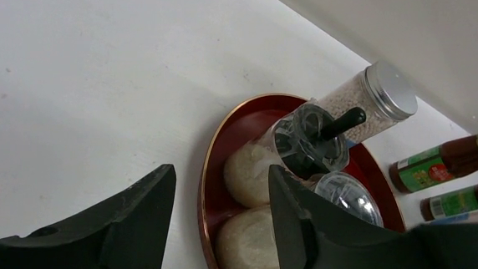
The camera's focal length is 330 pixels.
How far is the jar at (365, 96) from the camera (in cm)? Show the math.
Actual size: about 5.5 cm
Opposite edges: (352, 78), (387, 128)
Apparent size = sqrt((387 - 352)^2 + (128 - 78)^2) = 61 px
Distance from the camera = focal length * actual size / apparent size = 330 * 5.5 / 61 = 29.8 cm
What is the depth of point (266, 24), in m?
0.501
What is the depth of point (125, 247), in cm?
8.6
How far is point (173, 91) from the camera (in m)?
0.347
